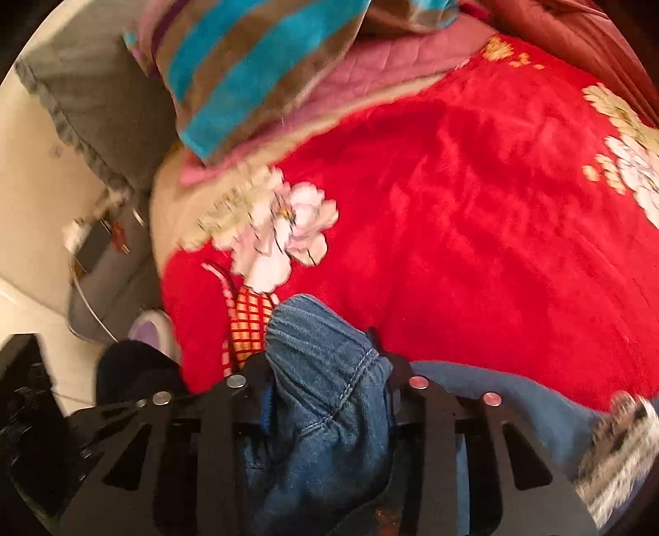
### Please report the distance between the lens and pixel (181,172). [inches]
The camera is 12.4 in from pixel (181,172).

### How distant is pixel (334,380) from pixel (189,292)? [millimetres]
My estimate is 166 mm.

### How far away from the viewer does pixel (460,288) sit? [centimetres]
That's 13.2 cm.

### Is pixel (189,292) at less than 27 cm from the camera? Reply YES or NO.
YES

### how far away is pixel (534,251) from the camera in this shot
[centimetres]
Maybe 12.1 cm.

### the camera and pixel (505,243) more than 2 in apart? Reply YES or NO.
YES

